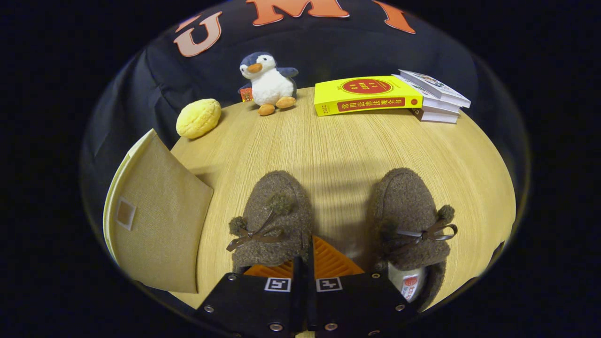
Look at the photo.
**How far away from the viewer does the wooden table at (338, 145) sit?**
27.4 centimeters from the camera.

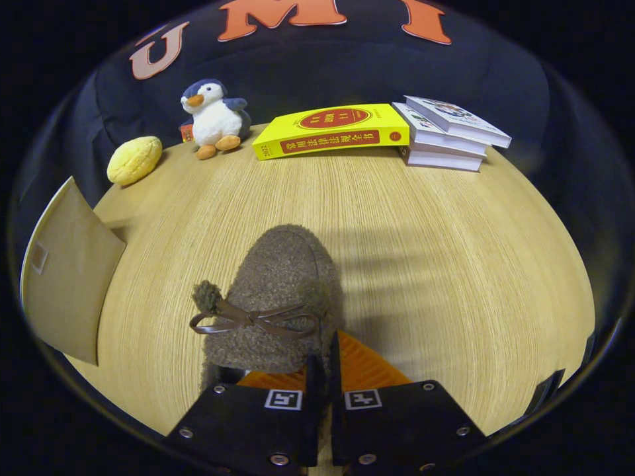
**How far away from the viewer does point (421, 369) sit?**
13.5 centimeters from the camera.

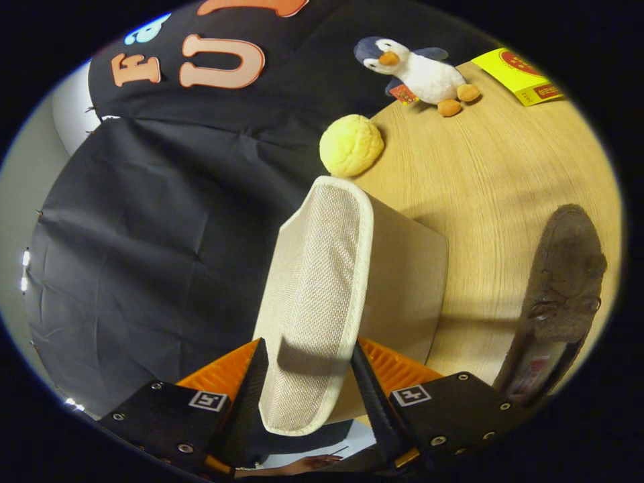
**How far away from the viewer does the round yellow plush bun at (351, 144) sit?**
41.9 centimeters from the camera.

